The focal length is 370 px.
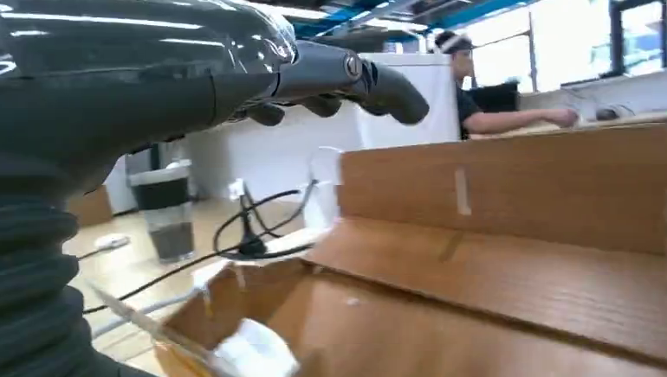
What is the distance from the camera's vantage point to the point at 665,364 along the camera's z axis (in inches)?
5.06

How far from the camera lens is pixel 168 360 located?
188 millimetres

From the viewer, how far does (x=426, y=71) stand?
55.5cm

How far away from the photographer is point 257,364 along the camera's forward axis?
0.663 feet
